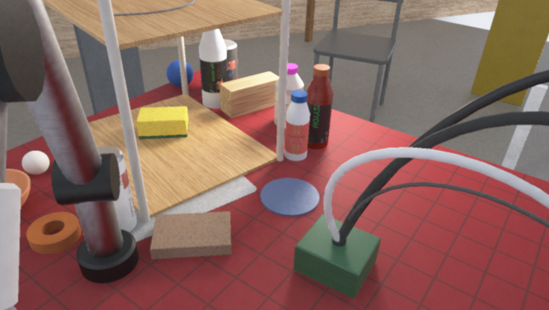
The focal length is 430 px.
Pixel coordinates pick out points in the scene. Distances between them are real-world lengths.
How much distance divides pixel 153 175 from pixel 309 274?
0.348 meters

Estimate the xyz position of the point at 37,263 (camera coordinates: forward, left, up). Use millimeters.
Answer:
(611, 334, -153)

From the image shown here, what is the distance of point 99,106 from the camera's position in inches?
87.57

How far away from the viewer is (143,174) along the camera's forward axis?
78.1 centimetres

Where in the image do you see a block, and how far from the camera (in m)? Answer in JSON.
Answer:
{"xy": [247, 94], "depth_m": 0.974}

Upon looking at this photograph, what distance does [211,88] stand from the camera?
98.9 centimetres

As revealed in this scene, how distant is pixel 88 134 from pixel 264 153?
1.387 ft

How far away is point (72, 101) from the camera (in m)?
0.423

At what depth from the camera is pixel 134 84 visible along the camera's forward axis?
235.9 cm

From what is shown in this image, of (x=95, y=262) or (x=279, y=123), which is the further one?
(x=279, y=123)

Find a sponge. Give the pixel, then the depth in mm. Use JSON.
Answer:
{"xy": [162, 122], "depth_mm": 866}

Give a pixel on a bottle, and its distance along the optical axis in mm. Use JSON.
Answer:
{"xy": [297, 126], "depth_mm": 801}

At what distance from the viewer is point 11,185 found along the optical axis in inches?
8.71

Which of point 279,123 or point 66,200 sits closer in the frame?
point 66,200

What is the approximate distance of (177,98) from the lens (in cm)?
104.1

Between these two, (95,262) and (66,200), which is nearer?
(66,200)

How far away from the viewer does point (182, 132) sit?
883mm

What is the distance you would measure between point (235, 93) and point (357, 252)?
50.3cm

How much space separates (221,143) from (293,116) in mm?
173

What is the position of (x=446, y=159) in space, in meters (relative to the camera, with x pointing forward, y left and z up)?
(0.413, -0.166, -0.004)
